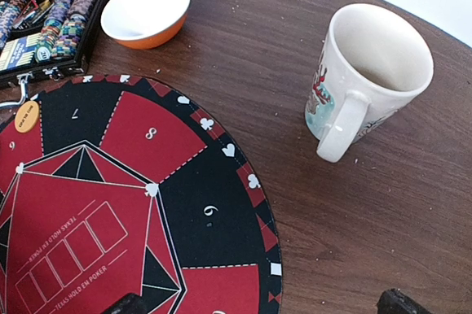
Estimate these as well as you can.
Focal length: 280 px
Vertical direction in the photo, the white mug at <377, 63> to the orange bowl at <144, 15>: up.
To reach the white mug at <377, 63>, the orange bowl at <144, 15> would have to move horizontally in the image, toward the right.
